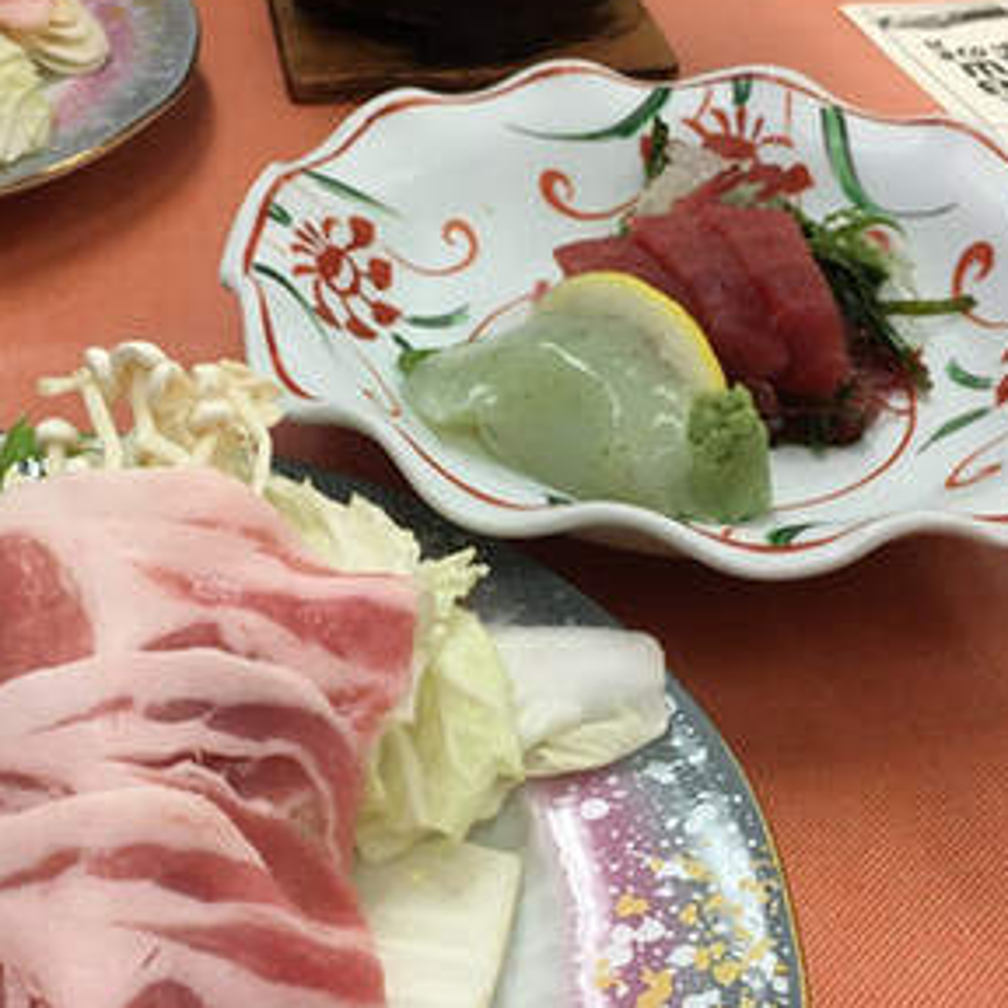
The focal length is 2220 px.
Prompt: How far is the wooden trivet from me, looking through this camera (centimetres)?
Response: 58.5 cm

